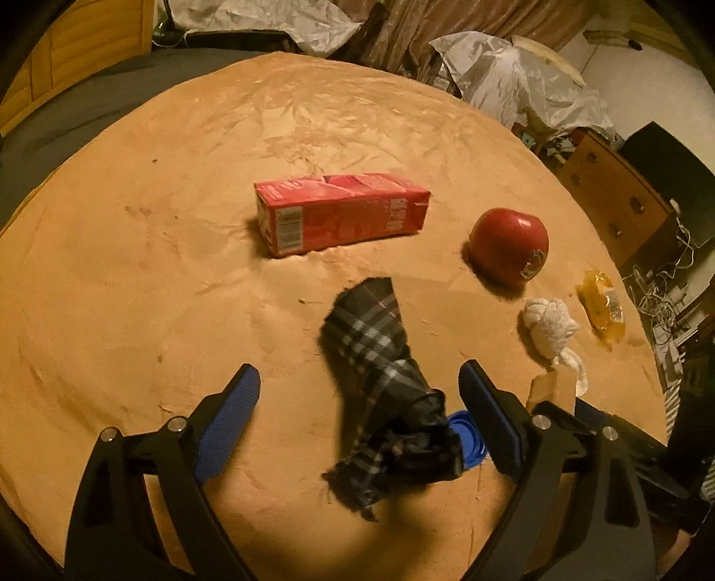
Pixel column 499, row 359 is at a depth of 7.4 in.
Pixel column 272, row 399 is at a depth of 5.0 in.
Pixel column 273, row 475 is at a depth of 4.2 in.
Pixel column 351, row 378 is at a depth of 5.8 in.
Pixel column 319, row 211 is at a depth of 6.7 in.
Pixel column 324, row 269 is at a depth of 7.3 in.
